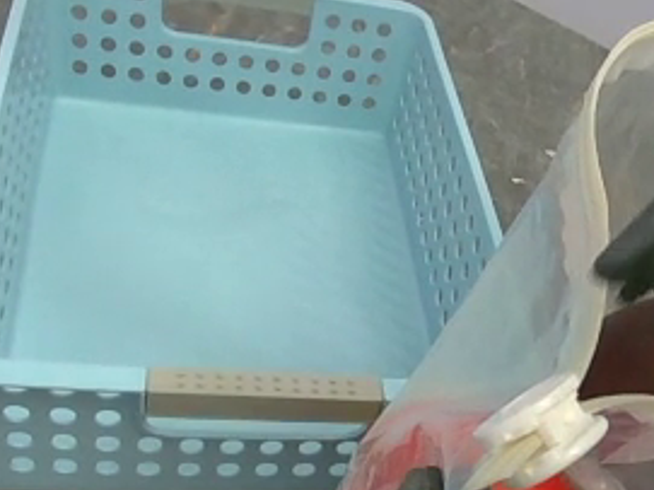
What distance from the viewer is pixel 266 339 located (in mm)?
446

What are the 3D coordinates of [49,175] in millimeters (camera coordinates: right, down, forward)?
(-139, -33, 508)

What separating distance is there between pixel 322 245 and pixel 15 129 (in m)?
0.155

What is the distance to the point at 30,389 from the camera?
0.305 meters

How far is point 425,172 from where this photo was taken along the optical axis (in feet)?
1.650

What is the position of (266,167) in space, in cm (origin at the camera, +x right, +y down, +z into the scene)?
(-3.2, -4.2, 54.7)

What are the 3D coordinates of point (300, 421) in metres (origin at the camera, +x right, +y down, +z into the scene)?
(-0.009, 0.061, 0.325)

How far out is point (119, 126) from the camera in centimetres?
55.1

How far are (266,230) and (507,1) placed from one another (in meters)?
0.387

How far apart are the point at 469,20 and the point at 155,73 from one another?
11.45 inches

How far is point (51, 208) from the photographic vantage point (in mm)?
489

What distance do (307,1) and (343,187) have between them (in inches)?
3.99

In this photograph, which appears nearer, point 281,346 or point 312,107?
point 281,346

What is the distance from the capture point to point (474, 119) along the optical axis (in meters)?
0.638

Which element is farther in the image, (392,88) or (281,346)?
(392,88)

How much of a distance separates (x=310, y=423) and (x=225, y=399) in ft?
0.115

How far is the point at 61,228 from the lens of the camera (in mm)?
480

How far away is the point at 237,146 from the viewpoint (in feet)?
1.831

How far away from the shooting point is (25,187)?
46.5 cm

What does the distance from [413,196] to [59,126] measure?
0.194 metres
